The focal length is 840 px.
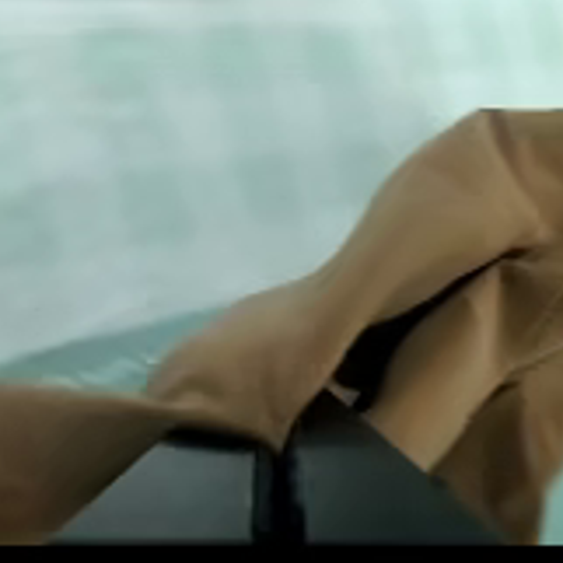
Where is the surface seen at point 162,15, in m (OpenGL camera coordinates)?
(-0.068, 0.153, -0.480)

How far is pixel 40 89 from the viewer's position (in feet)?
1.41

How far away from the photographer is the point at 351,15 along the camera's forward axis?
0.55 metres

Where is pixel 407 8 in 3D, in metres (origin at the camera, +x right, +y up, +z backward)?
(0.087, 0.189, -0.576)

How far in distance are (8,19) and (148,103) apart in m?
0.08

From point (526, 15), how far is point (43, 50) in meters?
0.39

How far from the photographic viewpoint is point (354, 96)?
542 millimetres

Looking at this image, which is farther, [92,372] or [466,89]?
[466,89]

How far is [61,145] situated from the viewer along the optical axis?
0.43 m

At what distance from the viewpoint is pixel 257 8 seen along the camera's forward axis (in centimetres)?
51.8

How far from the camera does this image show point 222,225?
0.47 m

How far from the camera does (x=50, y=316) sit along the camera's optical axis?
411 millimetres

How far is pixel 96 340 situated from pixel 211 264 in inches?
3.17

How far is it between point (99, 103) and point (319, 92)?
14.8cm

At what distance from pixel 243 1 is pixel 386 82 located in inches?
4.36

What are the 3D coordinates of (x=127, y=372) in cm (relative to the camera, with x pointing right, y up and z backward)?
(-7.9, -4.7, -43.1)

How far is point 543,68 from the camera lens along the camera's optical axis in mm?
651

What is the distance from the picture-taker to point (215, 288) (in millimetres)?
467

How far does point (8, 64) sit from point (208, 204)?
127mm

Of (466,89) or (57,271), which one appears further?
(466,89)
